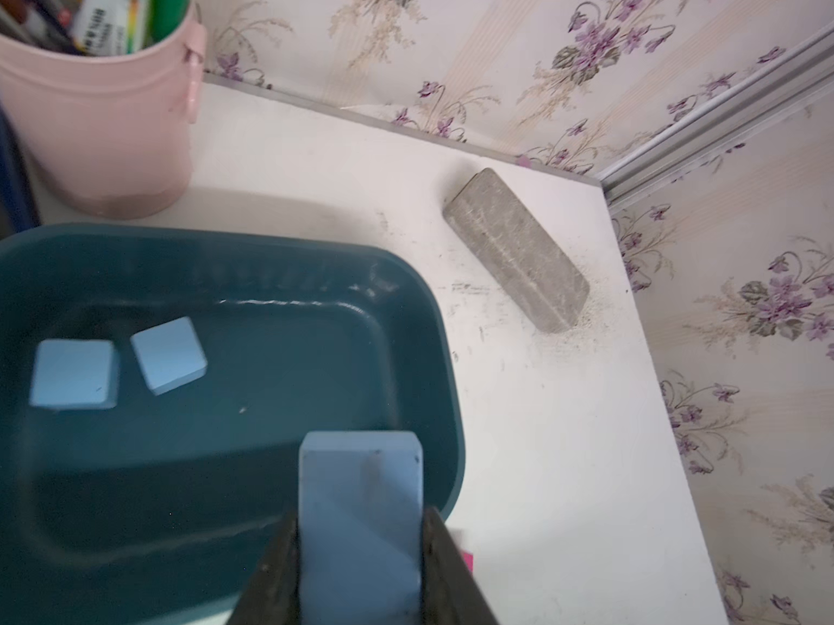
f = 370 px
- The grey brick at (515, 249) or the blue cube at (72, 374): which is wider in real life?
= grey brick
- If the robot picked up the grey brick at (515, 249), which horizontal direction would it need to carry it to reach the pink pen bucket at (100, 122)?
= left
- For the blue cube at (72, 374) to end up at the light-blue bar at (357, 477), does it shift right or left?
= right
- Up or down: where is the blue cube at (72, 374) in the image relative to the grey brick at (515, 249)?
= down
